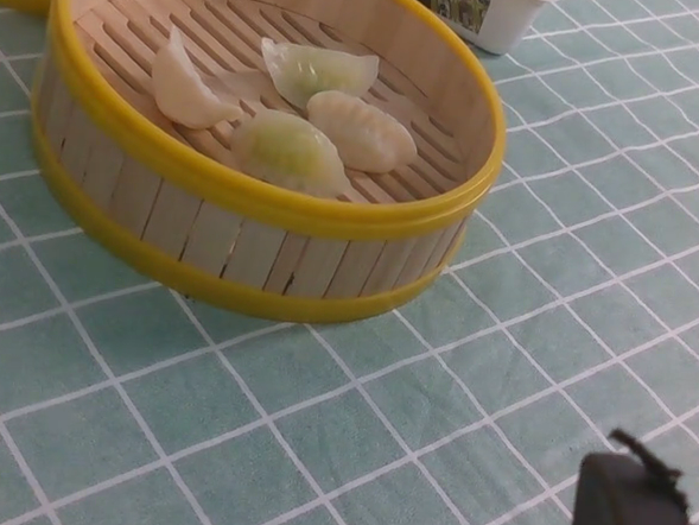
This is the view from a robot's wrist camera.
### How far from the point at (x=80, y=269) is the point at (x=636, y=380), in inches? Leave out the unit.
10.6

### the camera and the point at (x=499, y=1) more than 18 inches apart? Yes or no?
yes

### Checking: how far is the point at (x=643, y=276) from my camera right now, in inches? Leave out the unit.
23.3

